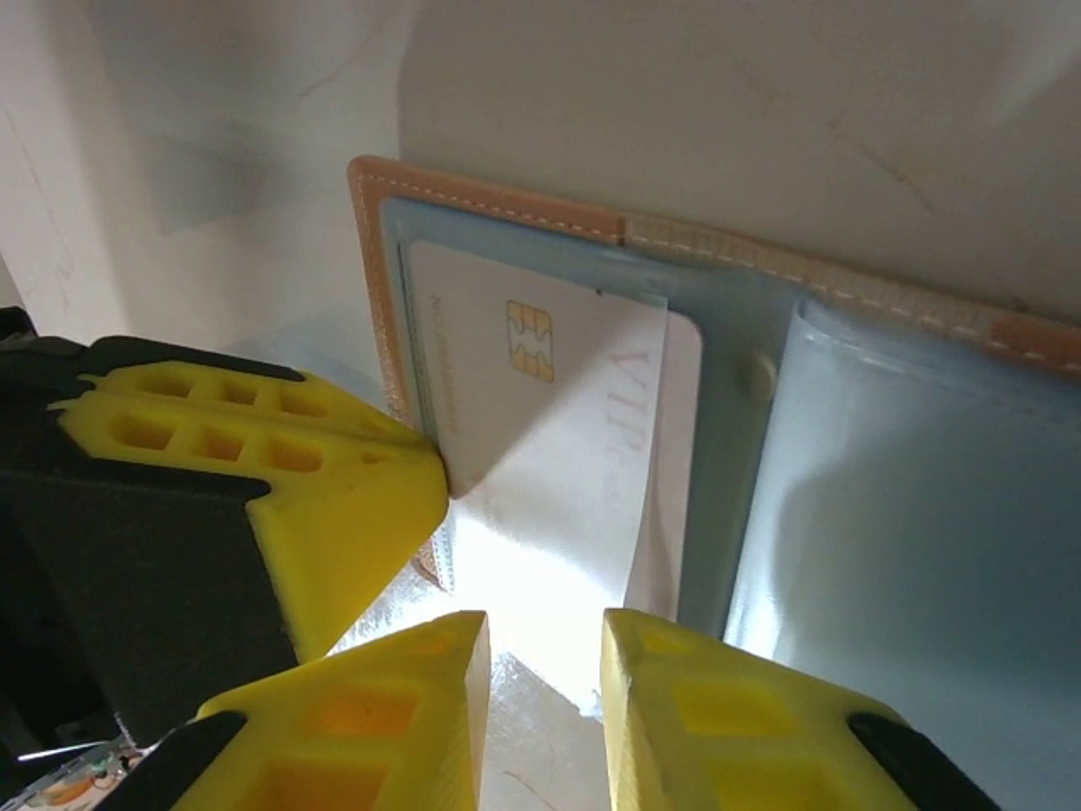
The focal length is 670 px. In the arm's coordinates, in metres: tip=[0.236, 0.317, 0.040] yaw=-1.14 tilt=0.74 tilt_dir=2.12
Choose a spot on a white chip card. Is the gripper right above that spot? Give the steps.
White chip card: pixel (549, 406)
Going straight down, the gripper lands at: (633, 565)
Offset right in the image ≈ -0.018 m
Offset up in the image ≈ 0.023 m
Image right, in the arm's axes = (cos(yaw), sin(yaw)) = (cos(-1.14), sin(-1.14)) = (0.418, -0.909)
Image up, in the arm's axes = (-sin(yaw), cos(yaw)) = (0.909, 0.418)
Move = offset right × image right + offset up × image up = -0.018 × (0.418, -0.909) + 0.023 × (0.909, 0.418) = (0.013, 0.026) m
Goal = tip + move = (0.236, 0.317) + (0.013, 0.026) = (0.249, 0.343) m
Length of the move = √(0.013² + 0.026²) = 0.029 m
Lined up (within 0.02 m)? 0.029 ≥ 0.02, so no
